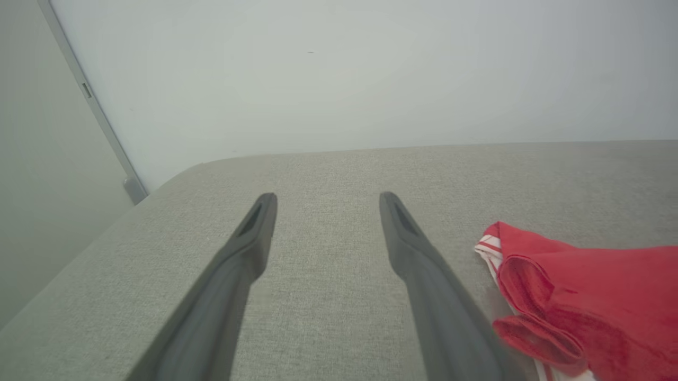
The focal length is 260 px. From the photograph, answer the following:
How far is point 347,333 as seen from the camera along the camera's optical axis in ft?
0.641

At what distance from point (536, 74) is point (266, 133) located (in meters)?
0.660

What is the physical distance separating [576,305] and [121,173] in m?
1.043

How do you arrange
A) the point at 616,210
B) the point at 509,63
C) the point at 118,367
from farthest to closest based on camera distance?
1. the point at 509,63
2. the point at 616,210
3. the point at 118,367

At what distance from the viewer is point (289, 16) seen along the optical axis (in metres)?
0.556

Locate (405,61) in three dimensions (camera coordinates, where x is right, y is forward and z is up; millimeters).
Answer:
(146, 579, 268)

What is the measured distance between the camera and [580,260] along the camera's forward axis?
189 millimetres

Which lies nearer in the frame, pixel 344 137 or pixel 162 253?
pixel 162 253

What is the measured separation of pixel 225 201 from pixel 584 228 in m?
0.424

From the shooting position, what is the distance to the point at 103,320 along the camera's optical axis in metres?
0.226

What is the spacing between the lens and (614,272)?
0.178 meters

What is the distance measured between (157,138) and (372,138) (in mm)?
630

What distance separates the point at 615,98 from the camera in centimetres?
57.0

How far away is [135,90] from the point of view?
0.678m

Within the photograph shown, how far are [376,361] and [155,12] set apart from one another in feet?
2.583

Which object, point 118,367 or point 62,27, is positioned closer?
point 118,367

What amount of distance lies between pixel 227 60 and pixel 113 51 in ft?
1.003

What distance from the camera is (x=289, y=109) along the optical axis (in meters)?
0.661

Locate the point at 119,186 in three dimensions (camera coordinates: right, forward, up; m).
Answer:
(-0.680, 0.775, -0.015)

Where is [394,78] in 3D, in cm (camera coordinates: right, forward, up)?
(12.7, 59.9, 23.8)

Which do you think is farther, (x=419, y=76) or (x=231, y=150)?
(x=231, y=150)

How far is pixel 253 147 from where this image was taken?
2.397 feet

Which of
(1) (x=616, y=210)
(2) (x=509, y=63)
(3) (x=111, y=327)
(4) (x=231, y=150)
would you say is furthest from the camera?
(4) (x=231, y=150)
